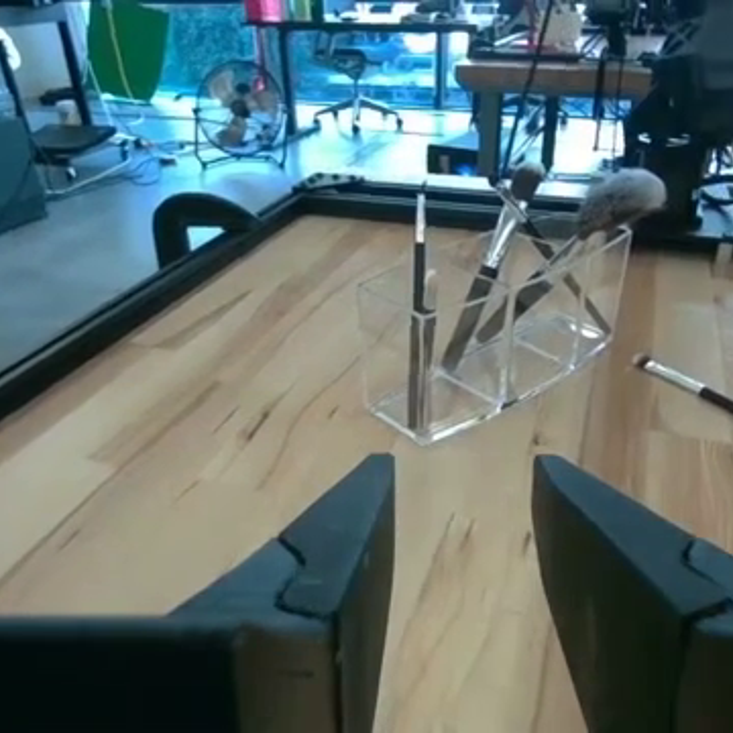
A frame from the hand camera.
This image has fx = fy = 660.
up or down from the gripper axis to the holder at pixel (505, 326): down
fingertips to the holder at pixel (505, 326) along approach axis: 11 inches
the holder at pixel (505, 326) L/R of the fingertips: right
